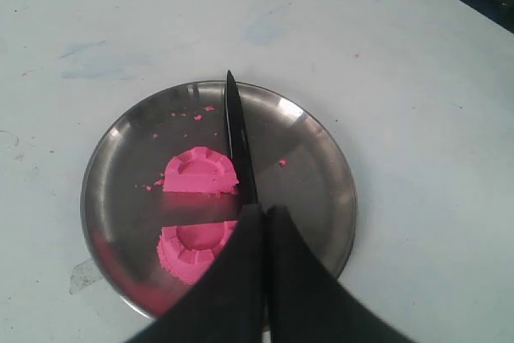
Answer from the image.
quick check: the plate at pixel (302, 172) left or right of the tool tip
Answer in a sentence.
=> To bring the tool in line with the plate at pixel (302, 172), nudge it right.
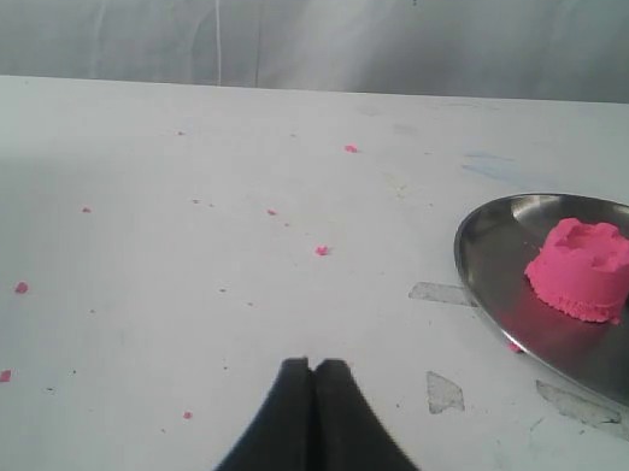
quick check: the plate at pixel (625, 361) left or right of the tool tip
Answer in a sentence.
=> To bring the tool in line with the plate at pixel (625, 361), nudge it right.
